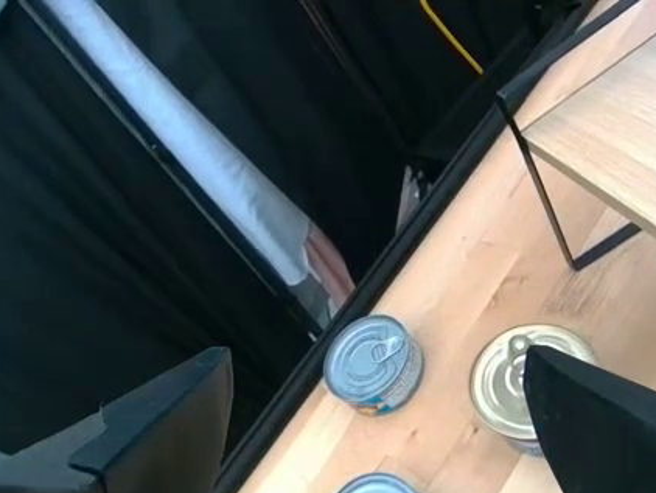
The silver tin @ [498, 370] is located 274 millimeters from the end effector's fingertips.
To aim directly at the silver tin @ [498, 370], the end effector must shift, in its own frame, down.
